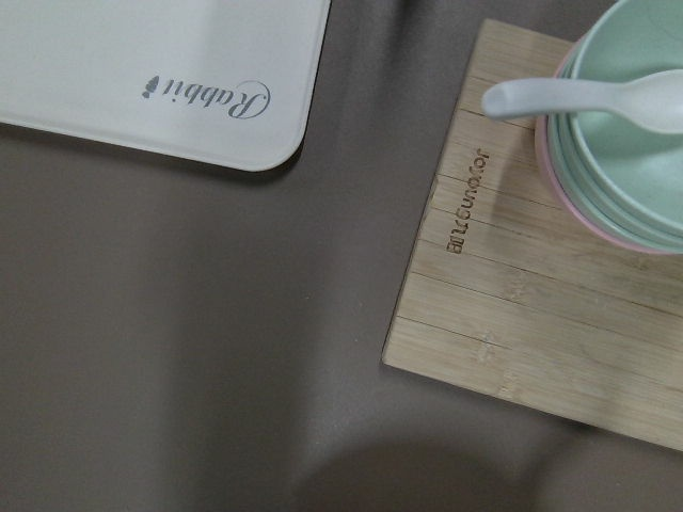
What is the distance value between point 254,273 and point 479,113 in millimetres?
185

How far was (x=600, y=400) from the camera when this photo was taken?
1.075 feet

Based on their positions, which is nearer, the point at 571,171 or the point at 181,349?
the point at 571,171

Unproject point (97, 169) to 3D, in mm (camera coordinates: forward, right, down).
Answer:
(343, -170, -59)

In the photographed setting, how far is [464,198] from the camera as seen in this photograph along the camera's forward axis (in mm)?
326

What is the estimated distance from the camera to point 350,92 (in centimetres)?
33.9

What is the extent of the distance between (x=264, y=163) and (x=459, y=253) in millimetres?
145

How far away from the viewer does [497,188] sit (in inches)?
12.81

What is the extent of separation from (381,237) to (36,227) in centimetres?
24.1

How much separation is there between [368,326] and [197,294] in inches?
4.74

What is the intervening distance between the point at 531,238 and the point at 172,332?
9.93 inches

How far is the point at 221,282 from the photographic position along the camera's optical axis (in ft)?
1.121

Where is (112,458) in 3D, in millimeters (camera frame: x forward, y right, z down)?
(344, -161, 143)

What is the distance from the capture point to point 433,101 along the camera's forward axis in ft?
1.106

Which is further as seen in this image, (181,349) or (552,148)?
(181,349)

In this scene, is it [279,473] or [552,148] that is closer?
[552,148]

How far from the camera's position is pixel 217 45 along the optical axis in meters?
0.340

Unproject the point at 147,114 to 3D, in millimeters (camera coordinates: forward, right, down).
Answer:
(341, -135, -97)

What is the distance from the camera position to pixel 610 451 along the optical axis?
0.337 meters

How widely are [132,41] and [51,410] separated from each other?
26.4 cm

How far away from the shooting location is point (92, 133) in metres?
0.342
